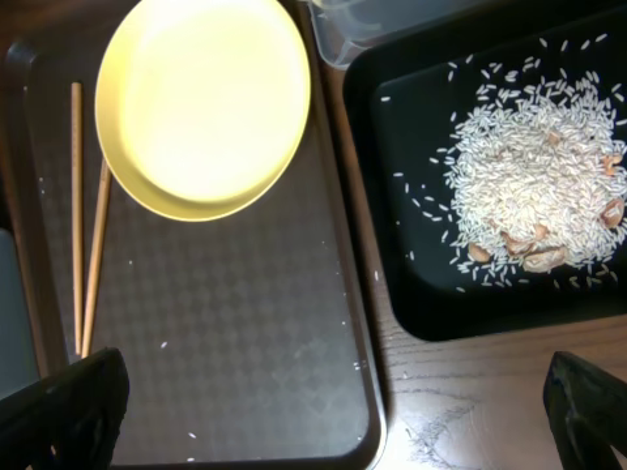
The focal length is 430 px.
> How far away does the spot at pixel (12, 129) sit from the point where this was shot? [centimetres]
about 40.1 cm
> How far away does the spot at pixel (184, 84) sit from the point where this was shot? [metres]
about 0.346 m
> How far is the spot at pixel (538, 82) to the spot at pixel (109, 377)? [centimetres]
about 28.6 cm
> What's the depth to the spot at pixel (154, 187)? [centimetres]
about 35.4 cm
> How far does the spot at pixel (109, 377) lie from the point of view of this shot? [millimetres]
about 90 mm
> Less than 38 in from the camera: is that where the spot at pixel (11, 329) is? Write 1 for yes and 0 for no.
1
